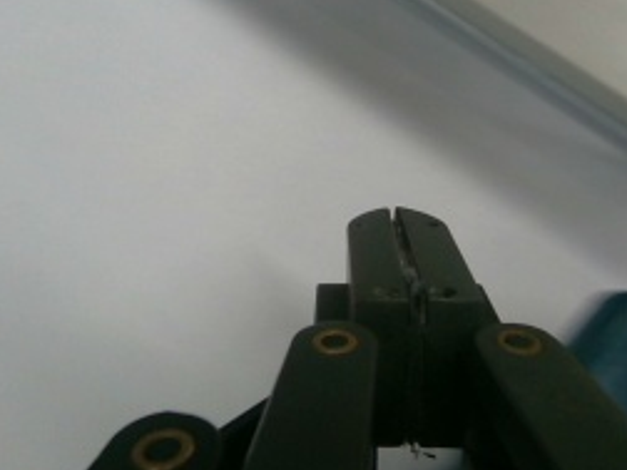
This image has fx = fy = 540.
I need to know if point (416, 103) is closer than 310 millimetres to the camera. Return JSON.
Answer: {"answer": true}
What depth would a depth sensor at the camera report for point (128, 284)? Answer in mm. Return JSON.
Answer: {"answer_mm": 154}
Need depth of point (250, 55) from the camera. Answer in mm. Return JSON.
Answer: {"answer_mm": 177}
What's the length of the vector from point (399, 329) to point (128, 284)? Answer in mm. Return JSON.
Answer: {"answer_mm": 98}
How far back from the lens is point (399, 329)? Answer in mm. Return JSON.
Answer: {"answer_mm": 79}
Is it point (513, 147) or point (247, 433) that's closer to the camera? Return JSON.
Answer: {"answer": "point (247, 433)"}
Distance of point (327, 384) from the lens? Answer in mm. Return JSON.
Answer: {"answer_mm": 64}
